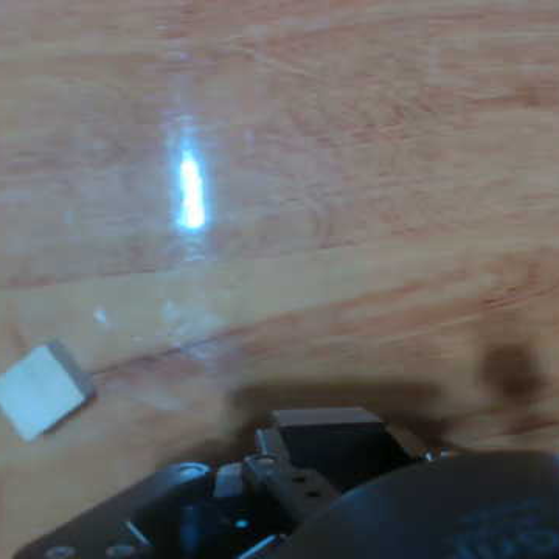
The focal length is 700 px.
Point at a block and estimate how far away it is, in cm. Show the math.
Position in the image: (44, 387)
Edge pixels: (6, 415), (75, 364)
Apparent size = √((75 − 6)² + (415 − 364)²) = 86 px
Physical size ≈ 3.5 cm
Distance from the camera = focal length × physical size ÷ apparent size = 700 × 3.5 ÷ 86 = 28.5 cm
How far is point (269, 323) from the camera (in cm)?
32.6
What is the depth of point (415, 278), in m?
0.327
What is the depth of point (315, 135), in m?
0.326
